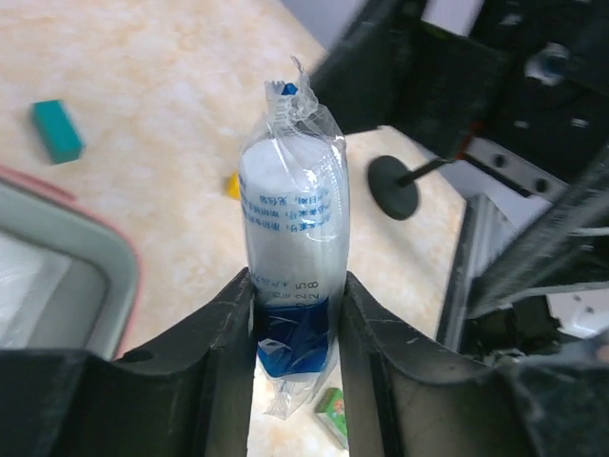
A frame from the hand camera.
Let me know the length of the teal block at pixel (49, 116). Measure in centimetres.
5.6 centimeters
What gripper opening do I need for the teal block at pixel (49, 116), in centimetres?
2.8 centimeters
